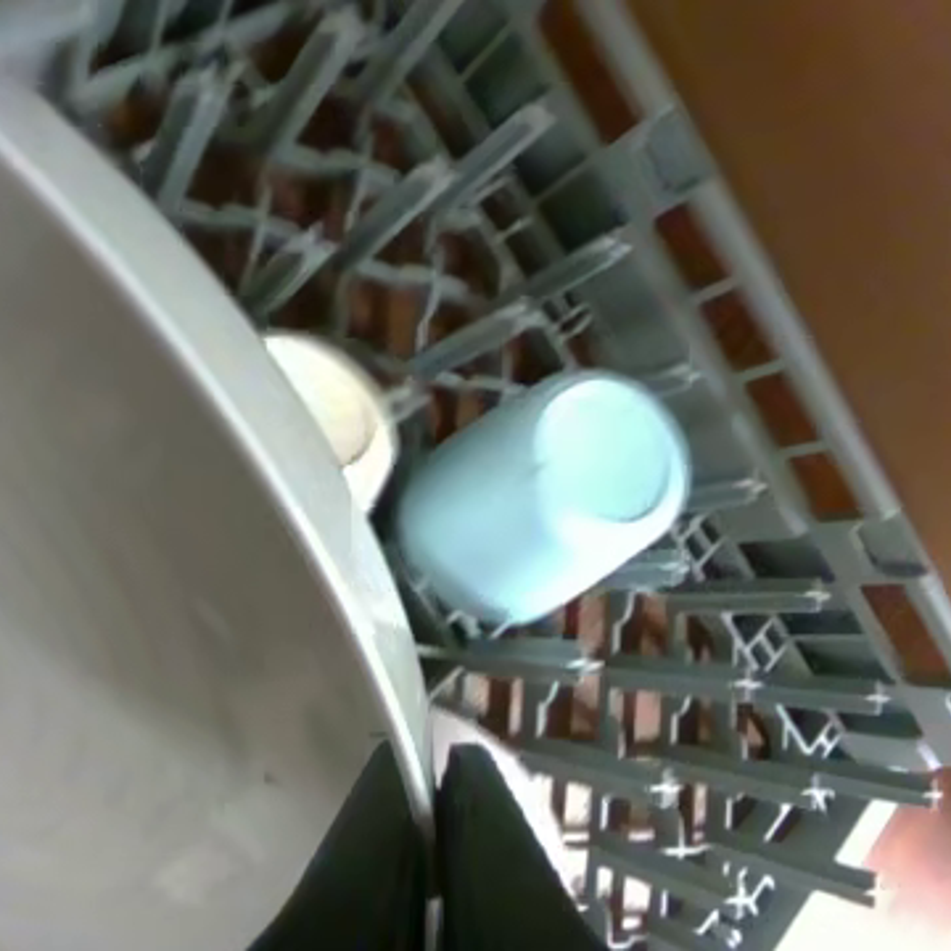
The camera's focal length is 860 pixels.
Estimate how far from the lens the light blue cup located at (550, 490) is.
24.5 centimeters

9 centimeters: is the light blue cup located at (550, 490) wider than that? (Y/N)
N

